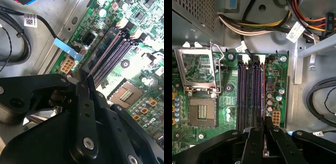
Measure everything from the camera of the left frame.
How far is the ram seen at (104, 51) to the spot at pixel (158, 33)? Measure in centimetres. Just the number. 6.8
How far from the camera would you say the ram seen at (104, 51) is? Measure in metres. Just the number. 0.165
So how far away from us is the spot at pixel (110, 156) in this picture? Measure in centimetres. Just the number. 6.7
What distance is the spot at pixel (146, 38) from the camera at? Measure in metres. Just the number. 0.166
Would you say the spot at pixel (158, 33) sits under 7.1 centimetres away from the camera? No
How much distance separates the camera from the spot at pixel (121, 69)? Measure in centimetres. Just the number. 18.6
